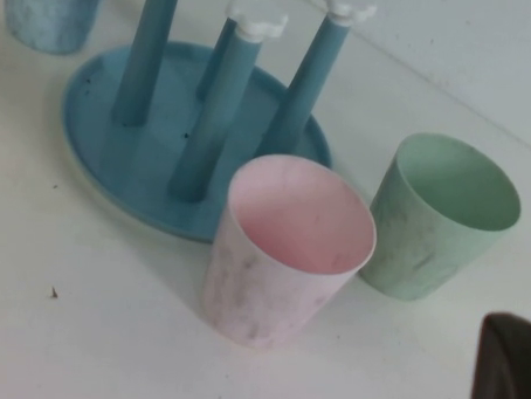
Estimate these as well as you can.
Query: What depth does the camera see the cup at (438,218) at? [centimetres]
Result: 38.2cm.
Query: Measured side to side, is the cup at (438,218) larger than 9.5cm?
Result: No.
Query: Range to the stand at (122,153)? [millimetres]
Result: 452mm.
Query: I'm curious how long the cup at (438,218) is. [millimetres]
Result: 104mm.
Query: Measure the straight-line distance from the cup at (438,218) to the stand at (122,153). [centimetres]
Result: 19.9cm.
